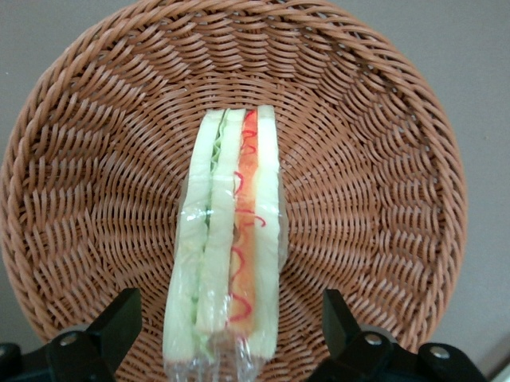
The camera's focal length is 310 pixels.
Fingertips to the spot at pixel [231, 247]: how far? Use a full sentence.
From the end effector fingertips to the spot at pixel [231, 247] it is 0.037 m.
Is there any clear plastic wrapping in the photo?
Yes, there is.
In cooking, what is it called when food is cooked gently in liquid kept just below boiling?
Simmering
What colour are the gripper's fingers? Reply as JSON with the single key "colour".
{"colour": "black"}
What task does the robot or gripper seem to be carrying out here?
It seems to be picking up a wrapped food item or placing it down.
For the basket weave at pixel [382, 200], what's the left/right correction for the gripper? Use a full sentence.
The side offset from the fingertips to the basket weave at pixel [382, 200] works out to 0.107 m right.
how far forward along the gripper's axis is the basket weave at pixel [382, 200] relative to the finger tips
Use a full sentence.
Projected onto the approach axis, the distance from the fingertips to the basket weave at pixel [382, 200] comes to 0.075 m.
